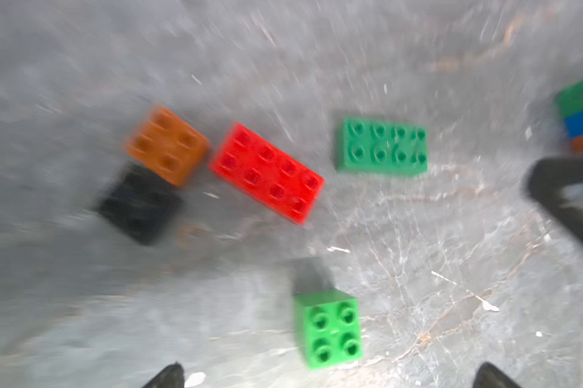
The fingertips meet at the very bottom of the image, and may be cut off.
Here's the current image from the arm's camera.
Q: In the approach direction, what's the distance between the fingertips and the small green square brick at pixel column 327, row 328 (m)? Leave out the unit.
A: 0.057
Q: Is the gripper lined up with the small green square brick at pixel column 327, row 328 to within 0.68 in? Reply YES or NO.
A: NO
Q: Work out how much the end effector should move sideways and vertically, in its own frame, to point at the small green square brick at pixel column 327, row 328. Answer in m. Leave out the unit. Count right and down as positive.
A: 0.001, 0.043
